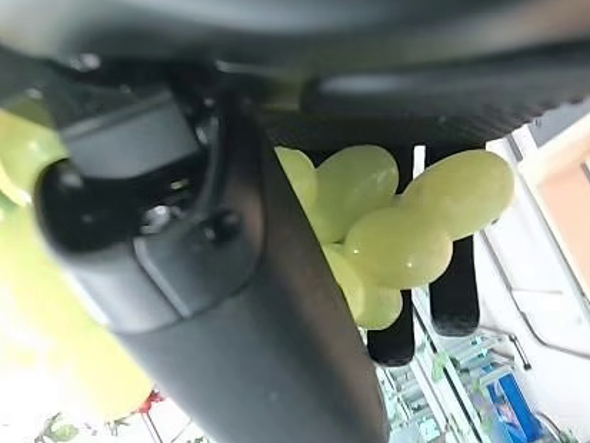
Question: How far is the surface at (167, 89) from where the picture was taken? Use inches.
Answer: Looks like 2.2 inches.

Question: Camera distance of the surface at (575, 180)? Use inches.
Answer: 18.9 inches from the camera.

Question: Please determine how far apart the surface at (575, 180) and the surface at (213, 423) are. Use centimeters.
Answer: Around 53.4 centimeters, point to point.

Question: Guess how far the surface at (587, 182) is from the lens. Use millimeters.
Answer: About 477 millimeters.

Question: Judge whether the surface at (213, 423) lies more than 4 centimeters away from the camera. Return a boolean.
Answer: True

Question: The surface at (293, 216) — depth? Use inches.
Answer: The surface at (293, 216) sits about 2.5 inches away.

